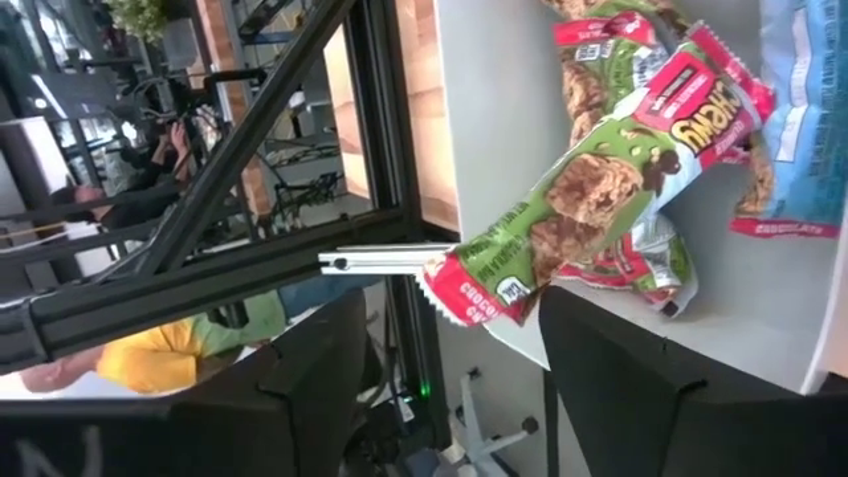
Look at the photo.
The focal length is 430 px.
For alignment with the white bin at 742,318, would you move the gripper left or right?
right

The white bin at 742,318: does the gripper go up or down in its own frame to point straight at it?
down

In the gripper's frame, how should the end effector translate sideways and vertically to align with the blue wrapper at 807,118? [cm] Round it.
10 cm to the right / 4 cm up

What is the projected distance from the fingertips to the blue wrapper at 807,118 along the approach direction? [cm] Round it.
around 3 cm

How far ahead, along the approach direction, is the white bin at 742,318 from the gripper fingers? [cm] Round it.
around 6 cm

